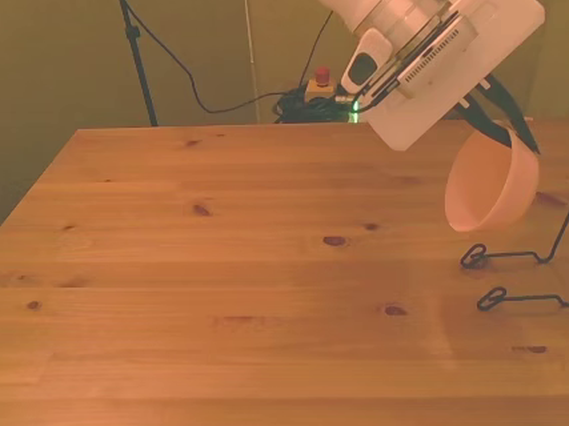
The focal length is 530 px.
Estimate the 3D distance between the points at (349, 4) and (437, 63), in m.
0.105
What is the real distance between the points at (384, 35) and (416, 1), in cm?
4.2
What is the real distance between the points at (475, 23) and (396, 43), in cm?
7.9
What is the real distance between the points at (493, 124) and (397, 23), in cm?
14.6
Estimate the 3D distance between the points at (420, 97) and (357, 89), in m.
0.065
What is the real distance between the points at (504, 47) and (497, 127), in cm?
8.1
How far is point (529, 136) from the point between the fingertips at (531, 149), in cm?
2.1
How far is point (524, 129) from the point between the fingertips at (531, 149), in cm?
2.8
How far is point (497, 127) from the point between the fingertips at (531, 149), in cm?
4.6
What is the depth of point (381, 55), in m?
0.513
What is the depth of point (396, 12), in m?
0.492
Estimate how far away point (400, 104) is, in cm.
54.3
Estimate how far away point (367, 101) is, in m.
0.541
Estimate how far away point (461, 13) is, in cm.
50.5
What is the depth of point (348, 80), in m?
0.533
